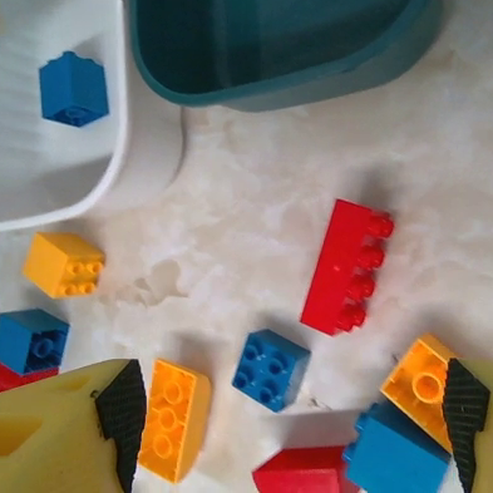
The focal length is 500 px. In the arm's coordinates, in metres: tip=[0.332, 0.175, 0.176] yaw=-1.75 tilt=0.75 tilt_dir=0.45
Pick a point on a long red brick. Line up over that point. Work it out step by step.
Long red brick: pixel (345, 265)
Where the gripper would land: (458, 308)
Error right in the image ≈ -0.045 m
Error up in the image ≈ 0.021 m
Image right, in the arm's axes = (cos(yaw), sin(yaw)) = (cos(-1.75), sin(-1.75)) = (-0.178, -0.984)
Image up, in the arm's axes = (-sin(yaw), cos(yaw)) = (0.984, -0.178)
Move = error right × image right + error up × image up = -0.045 × (-0.178, -0.984) + 0.021 × (0.984, -0.178) = (0.029, 0.041) m
New position = tip + move = (0.332, 0.175) + (0.029, 0.041) = (0.361, 0.216) m
Distance to move = √(0.029² + 0.041²) = 0.050 m
Lined up before the move (within 0.02 m)? 0.050 ≥ 0.02, so no
